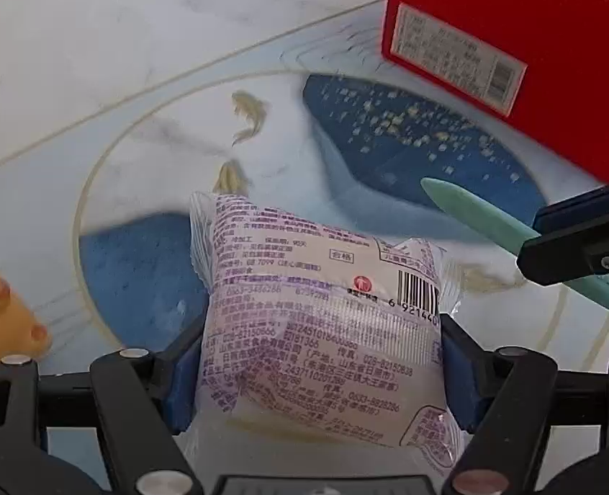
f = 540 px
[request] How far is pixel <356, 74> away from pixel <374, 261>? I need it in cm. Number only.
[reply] 24.6
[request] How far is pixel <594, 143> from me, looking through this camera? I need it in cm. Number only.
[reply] 28.4
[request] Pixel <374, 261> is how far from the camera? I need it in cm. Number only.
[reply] 13.7
